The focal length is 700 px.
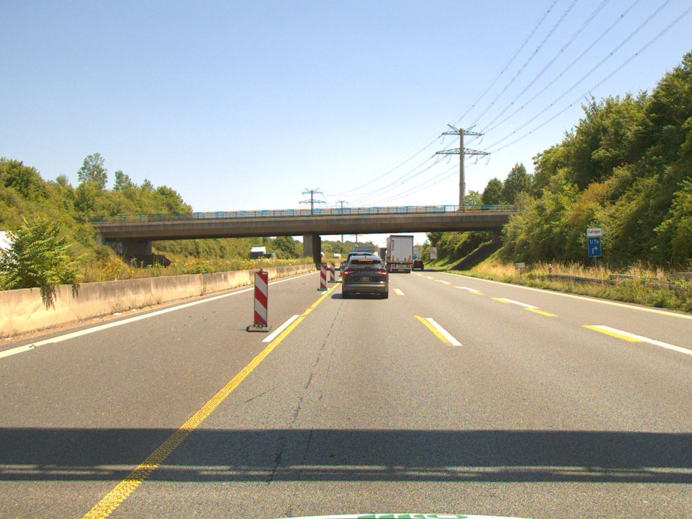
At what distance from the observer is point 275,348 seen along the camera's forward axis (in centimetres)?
1195

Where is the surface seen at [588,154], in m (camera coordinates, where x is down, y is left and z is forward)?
(-8.92, -21.62, 61.37)

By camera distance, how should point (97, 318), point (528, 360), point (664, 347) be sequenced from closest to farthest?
point (528, 360)
point (664, 347)
point (97, 318)

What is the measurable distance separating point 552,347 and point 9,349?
911cm

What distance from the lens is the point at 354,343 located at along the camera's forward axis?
41.4ft

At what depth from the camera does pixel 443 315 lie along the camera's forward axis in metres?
18.9

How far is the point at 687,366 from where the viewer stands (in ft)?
33.6

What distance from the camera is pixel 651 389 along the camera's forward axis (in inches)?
326

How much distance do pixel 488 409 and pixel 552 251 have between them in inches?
1919

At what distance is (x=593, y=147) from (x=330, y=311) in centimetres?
4774

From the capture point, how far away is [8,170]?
76.2m

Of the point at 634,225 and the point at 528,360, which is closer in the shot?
the point at 528,360

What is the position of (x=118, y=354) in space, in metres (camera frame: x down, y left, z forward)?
(1.40, 3.52, 10.98)

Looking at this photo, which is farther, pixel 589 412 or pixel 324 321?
pixel 324 321

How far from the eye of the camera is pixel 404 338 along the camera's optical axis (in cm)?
1334

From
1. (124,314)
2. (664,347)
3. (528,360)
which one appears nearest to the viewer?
(528,360)

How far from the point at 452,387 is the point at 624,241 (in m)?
34.5

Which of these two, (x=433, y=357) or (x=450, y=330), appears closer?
(x=433, y=357)

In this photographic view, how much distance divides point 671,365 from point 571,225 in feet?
137

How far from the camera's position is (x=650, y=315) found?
19.6m

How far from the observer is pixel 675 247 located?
3102 cm

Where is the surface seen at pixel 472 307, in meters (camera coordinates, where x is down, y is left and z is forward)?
(1.47, -4.06, 22.32)

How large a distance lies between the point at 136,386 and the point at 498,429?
14.7 ft
